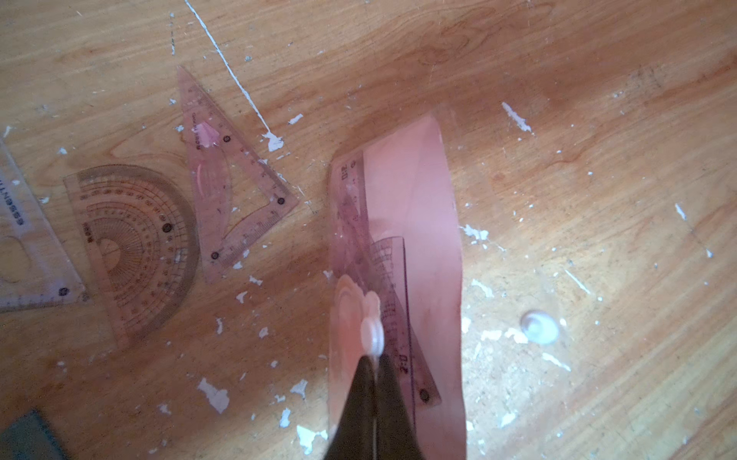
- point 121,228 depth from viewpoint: 15 centimeters.
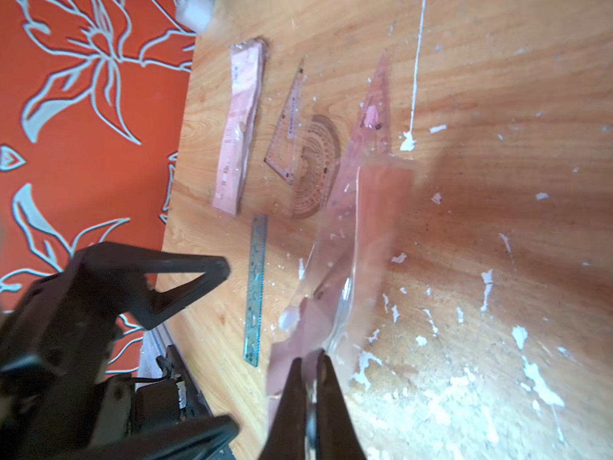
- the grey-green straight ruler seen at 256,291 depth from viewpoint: 31 centimeters.
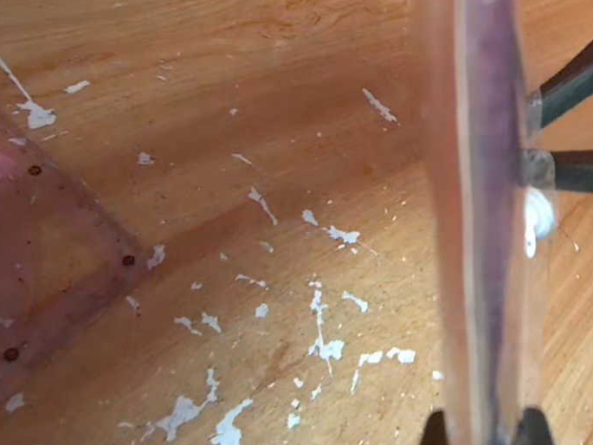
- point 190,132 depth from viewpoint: 32 centimeters.
